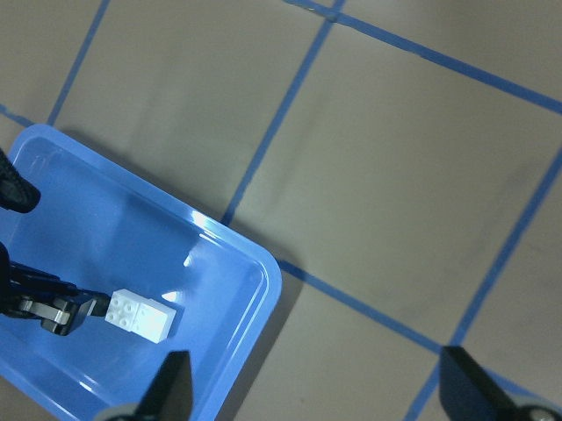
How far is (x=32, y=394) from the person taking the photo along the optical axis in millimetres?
428

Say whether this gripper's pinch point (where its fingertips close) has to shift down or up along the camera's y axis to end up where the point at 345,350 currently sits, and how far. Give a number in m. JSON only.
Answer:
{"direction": "down", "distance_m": 0.075}

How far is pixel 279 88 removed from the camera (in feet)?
1.325

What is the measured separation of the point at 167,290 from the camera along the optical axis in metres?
0.425

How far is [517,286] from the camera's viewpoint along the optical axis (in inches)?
13.94

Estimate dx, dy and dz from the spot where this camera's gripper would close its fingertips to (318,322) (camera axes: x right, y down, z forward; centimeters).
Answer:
(2.2, 5.0, 23.1)

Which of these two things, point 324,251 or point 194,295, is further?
point 194,295

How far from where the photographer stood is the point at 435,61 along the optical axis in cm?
37.2

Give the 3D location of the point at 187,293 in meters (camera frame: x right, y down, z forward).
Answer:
(-0.098, 0.085, 0.420)

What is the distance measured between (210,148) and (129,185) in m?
0.088

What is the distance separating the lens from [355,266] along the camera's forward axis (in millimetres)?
385

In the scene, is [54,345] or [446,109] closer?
[446,109]

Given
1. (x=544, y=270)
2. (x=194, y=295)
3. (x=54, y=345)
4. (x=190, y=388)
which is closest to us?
(x=190, y=388)

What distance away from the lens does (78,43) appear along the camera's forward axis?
0.459m

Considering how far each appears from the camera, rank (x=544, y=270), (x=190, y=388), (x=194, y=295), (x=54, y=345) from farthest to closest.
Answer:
(x=54, y=345) → (x=194, y=295) → (x=544, y=270) → (x=190, y=388)

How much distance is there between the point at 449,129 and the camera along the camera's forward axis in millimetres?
368

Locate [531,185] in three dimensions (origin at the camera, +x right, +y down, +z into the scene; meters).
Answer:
(0.215, -0.022, 0.352)

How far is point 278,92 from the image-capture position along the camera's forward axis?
0.404 m

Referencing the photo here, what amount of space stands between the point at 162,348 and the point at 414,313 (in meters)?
0.256

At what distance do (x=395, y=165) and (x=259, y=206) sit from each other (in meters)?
0.136

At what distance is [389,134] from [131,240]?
0.285 m

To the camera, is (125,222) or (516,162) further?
(125,222)

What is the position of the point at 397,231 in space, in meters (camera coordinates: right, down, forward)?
(0.106, 0.019, 0.377)

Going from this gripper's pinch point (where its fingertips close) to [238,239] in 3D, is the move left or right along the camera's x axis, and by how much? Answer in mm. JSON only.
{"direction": "left", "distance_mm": 52}

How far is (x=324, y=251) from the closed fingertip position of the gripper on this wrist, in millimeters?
233

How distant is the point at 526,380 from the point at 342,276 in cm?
17.9

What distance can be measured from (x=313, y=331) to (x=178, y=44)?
32.6 cm
